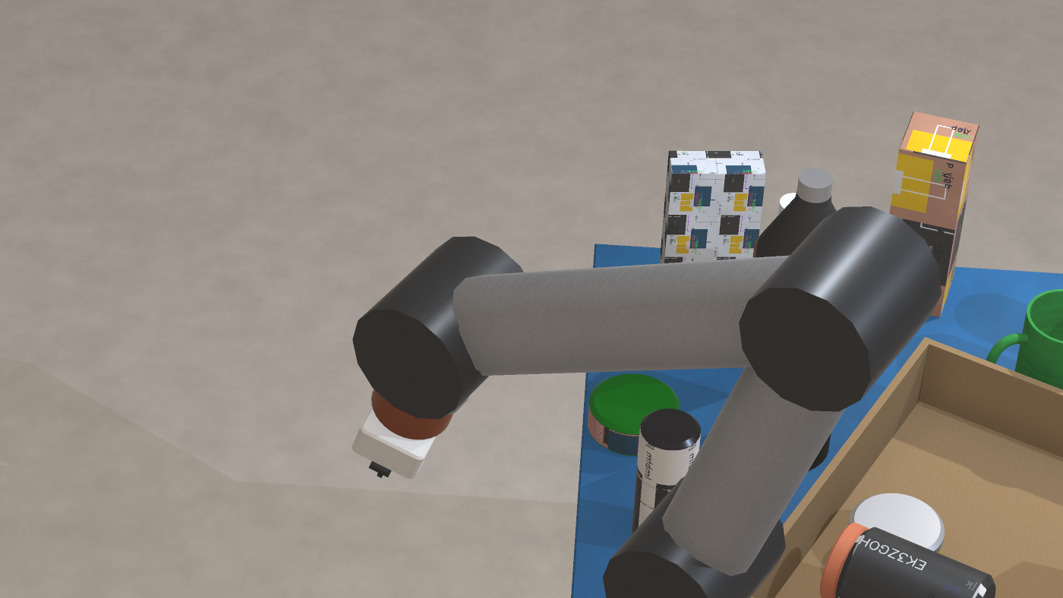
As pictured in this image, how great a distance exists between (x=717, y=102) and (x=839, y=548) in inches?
88.13

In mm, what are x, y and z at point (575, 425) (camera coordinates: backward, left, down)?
(-3848, -62, 181)

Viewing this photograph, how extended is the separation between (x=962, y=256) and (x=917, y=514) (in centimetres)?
182.6

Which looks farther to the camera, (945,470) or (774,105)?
(774,105)

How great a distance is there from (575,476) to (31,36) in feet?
4.58

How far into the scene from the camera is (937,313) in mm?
2676

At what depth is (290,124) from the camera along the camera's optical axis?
4.39 m

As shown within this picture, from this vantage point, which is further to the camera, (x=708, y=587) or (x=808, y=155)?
(x=808, y=155)

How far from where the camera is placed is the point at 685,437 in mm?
2329

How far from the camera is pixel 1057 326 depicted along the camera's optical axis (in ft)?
8.43

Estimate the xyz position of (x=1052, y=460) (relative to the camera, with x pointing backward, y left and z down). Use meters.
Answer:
(-2.517, -0.488, 0.151)

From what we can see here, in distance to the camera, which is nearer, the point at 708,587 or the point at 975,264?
the point at 708,587

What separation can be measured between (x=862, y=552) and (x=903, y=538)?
92mm

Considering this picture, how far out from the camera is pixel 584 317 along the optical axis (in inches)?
79.33

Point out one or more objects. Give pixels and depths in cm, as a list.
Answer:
- jar (896, 569): 228.6 cm

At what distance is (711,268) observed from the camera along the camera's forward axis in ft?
6.44

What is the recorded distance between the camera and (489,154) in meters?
4.34

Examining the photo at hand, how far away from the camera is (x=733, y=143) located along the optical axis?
14.403 ft
